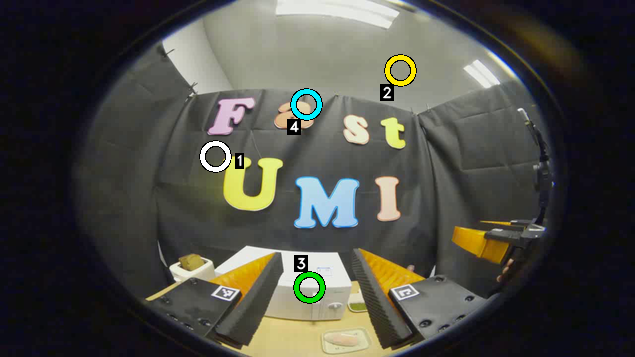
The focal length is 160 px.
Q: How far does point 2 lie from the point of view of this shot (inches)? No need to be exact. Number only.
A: 60
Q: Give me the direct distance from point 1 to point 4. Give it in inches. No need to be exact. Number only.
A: 29
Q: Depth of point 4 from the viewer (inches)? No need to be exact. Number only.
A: 39
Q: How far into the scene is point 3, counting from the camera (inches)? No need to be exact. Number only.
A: 15
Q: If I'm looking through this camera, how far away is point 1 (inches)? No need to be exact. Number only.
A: 32
